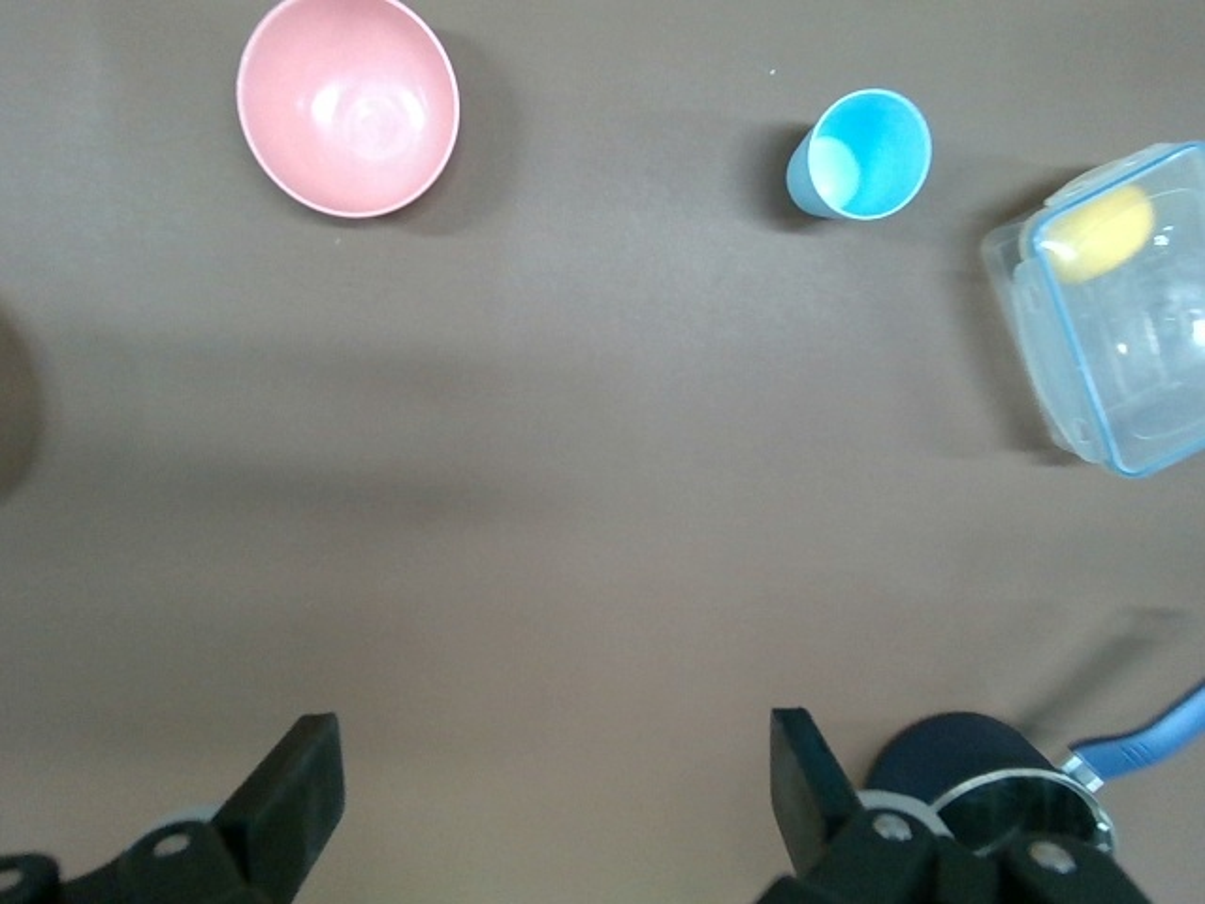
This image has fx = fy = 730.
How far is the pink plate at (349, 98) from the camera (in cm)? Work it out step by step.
True span ≈ 13.4 cm
Edge pixels: (238, 108), (458, 108)
Span in pixels = 458 − 238 = 220 px
Distance from the camera = focal length × true span / span in pixels = 730 × 13.4 / 220 = 44.5 cm
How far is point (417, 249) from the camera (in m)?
0.523
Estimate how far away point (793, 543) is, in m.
0.583
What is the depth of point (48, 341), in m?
0.519
